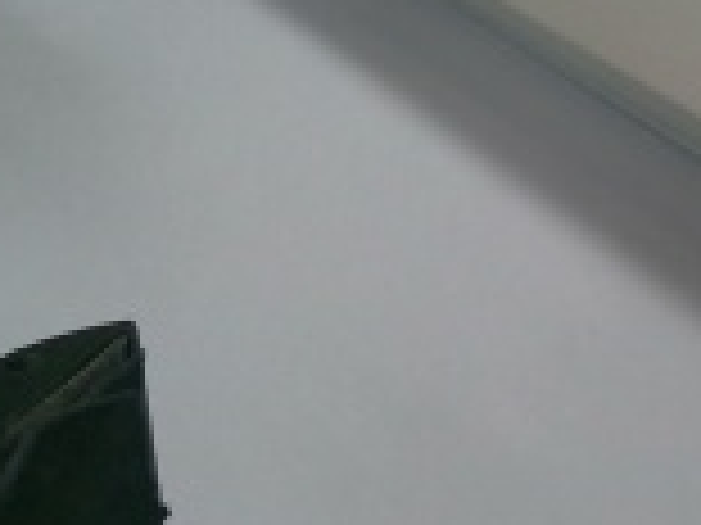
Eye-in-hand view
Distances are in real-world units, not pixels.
- How far is the spot at (599, 160) from the spot at (355, 128)? Answer in a sentence.
- The distance is about 2.8 in.
- Measure the spot at (52, 273) to the spot at (472, 15), straight line. Tell me briefly.
- Around 5.8 in.
- Checking: how far is the spot at (52, 273) from my camera right now? Tell me briefly.
- About 10.6 in from the camera.
- The spot at (472, 15) further away than the spot at (291, 445)?
- yes
- For this image, determine the depth of the spot at (169, 233). Tell me briefly.
- About 10.7 in from the camera.
- Not the pixel distance, the real one: how far is the spot at (291, 445) from the spot at (169, 233)? Tell me briefly.
- Best guess: 3.0 in.
- What's the depth of the spot at (599, 160) in this frame? Answer in a sentence.
- I'd estimate 10.5 in.
- How far is the spot at (355, 128) from where the picture was taken? Tell me briefly.
- 11.4 in, roughly.
